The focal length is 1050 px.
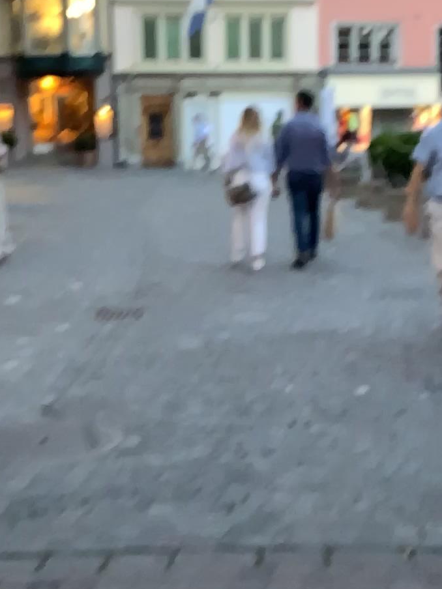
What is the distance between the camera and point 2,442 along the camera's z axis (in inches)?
178

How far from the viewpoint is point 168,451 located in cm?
428

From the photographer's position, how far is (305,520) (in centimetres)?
347

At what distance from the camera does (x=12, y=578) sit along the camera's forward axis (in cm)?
314

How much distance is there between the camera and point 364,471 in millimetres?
3923
